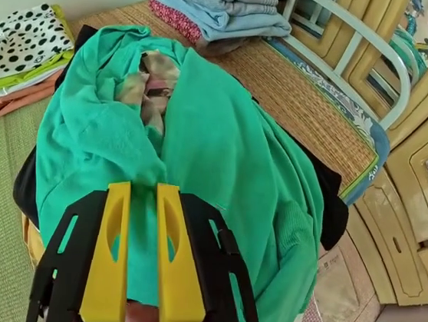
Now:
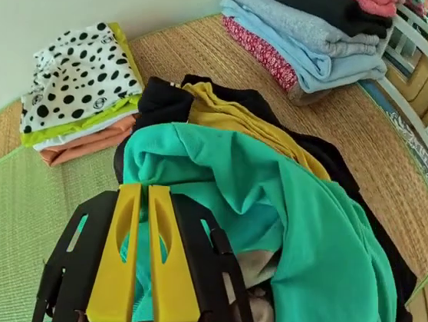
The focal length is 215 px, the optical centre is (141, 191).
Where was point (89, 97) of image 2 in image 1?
[30, 57]
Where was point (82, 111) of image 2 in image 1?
[24, 66]
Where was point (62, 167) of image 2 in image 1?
[4, 118]
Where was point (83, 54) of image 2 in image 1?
[28, 27]
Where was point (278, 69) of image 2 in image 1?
[187, 30]
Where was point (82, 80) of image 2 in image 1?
[26, 45]
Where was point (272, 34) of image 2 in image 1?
[183, 4]
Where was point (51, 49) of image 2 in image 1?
[1, 25]
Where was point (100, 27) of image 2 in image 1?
[43, 7]
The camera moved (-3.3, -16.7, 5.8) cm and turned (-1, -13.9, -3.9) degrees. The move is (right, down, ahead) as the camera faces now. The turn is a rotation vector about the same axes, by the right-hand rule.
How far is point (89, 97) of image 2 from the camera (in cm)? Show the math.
Same point in image 1: (30, 57)
Lens distortion: too large to triangulate
Depth by eye ≈ 44.8 cm
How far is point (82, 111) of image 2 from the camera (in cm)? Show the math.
Same point in image 1: (24, 66)
Lens distortion: too large to triangulate
Depth by eye ≈ 43.4 cm
